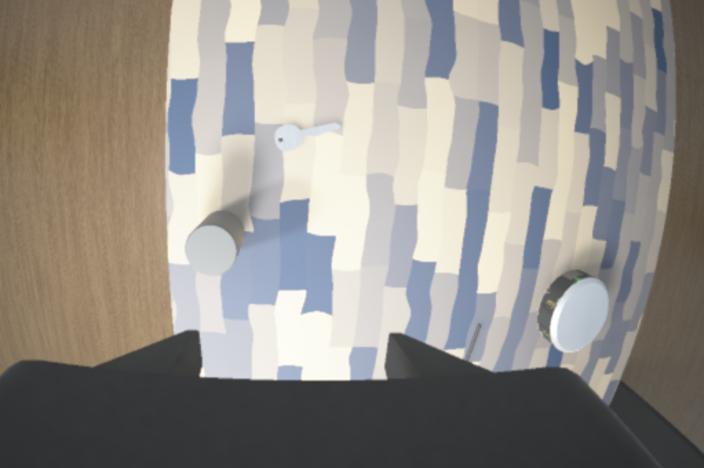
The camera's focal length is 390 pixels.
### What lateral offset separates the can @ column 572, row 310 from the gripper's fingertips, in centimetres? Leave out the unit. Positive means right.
27.6

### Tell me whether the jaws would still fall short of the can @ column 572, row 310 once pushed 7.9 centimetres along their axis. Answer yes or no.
yes

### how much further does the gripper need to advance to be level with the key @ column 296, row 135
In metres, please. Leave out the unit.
0.223

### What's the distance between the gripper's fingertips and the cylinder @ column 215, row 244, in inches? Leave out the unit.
6.9

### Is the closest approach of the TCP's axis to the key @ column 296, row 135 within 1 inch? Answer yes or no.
no

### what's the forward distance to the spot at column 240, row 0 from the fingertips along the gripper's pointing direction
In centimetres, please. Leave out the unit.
22.9

